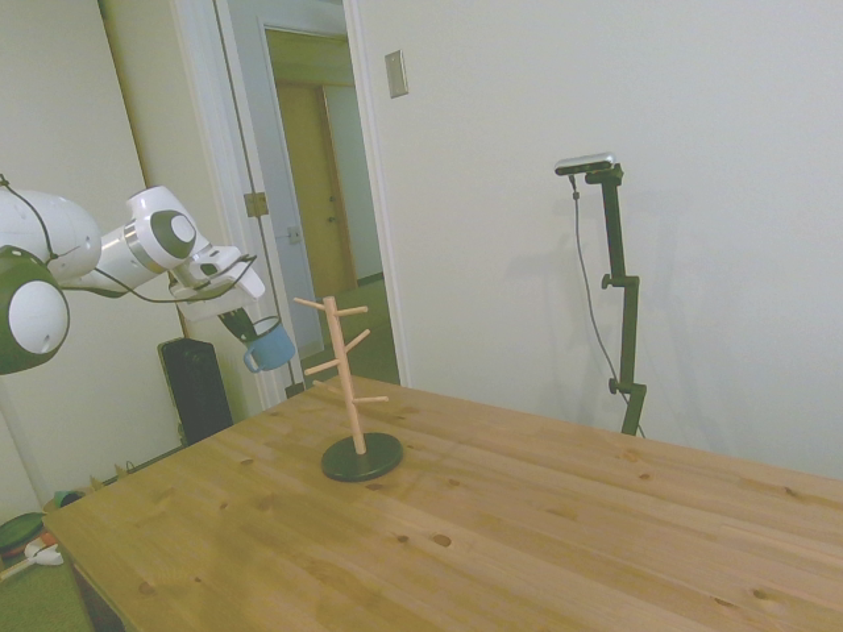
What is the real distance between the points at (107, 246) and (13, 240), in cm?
31.6
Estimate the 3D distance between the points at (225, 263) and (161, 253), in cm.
11.8
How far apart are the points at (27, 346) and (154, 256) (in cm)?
39.0
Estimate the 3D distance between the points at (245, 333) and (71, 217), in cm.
45.2
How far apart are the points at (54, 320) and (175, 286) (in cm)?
55.6
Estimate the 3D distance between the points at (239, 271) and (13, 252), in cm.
45.1
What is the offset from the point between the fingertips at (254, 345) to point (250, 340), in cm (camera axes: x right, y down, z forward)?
-0.1, -1.2, -2.1
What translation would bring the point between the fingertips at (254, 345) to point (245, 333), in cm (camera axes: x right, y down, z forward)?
-0.9, -2.5, -2.9
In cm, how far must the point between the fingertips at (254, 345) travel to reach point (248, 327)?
4.6
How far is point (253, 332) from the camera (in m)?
1.045
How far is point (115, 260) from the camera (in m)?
0.825
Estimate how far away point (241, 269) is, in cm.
94.7
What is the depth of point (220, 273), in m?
0.935
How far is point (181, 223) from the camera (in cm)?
87.0
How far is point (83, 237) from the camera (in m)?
0.616
